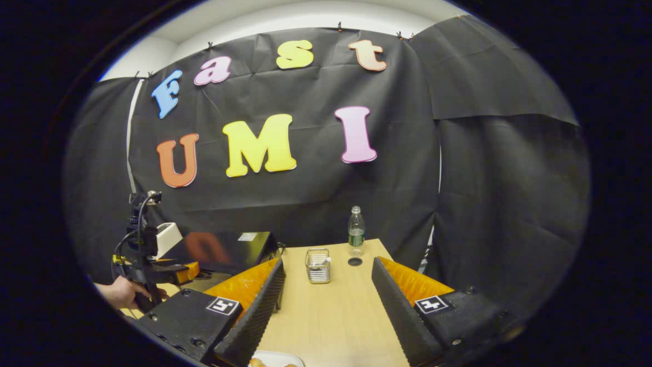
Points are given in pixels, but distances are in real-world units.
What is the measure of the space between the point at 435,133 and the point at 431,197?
1.270ft

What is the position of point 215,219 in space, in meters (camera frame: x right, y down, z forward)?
(-0.585, 0.209, 0.783)

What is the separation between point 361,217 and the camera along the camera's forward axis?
2.089 feet

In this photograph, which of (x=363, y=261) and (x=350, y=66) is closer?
(x=363, y=261)

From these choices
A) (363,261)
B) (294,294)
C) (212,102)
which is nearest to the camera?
(294,294)

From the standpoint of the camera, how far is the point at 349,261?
59.5 cm

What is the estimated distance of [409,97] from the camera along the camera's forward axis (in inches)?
29.18

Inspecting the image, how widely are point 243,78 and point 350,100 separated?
57.4 centimetres

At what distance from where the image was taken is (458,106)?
0.55 meters

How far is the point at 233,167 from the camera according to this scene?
0.78m

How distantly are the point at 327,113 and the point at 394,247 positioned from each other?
89.8 centimetres

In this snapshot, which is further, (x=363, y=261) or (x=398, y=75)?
(x=398, y=75)

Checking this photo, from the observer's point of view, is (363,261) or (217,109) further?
(217,109)

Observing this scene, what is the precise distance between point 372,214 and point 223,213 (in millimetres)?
771

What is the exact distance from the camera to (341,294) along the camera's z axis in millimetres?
431

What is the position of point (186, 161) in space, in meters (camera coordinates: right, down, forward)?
(-0.730, -0.148, 0.707)

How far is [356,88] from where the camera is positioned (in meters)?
0.76

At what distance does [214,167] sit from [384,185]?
864 mm

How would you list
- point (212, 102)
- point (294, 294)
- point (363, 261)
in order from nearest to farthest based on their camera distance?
point (294, 294) → point (363, 261) → point (212, 102)

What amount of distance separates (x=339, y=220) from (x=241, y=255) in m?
0.56

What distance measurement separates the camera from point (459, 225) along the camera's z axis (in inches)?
25.94

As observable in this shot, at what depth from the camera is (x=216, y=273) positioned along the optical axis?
298mm

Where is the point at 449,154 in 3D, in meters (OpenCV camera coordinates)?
(0.604, -0.172, 0.698)
